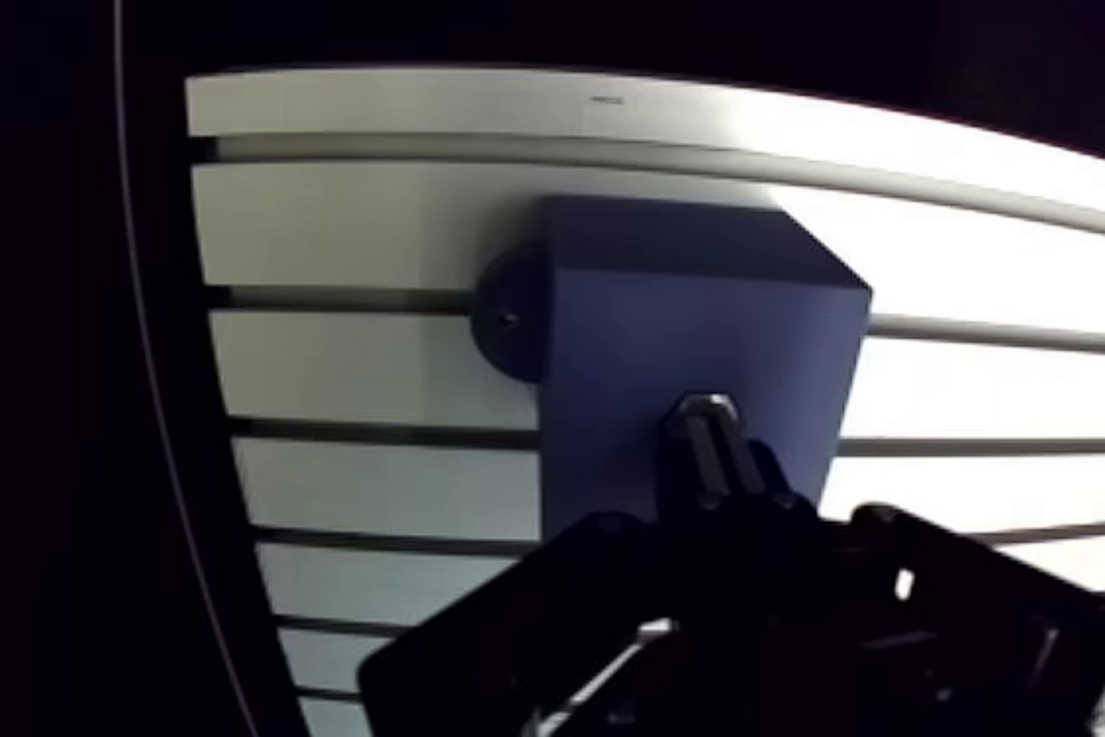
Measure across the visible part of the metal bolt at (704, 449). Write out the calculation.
Physical size ~ 2.0 cm
Edges: (659, 463), (744, 438)
Size in the image = sqrt((744 - 659)**2 + (463 - 438)**2) = 89 px
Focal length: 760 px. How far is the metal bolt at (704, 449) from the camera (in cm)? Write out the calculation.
Distance from the camera = focal length * physical size / size in the image = 760 * 2.0 / 89 = 17.1 cm
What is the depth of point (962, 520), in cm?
29.3
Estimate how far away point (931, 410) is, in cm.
26.5
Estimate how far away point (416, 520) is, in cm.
27.6
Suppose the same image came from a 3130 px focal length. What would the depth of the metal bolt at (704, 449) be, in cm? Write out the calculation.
Distance from the camera = focal length * physical size / size in the image = 3130 * 2.0 / 89 = 70.3 cm
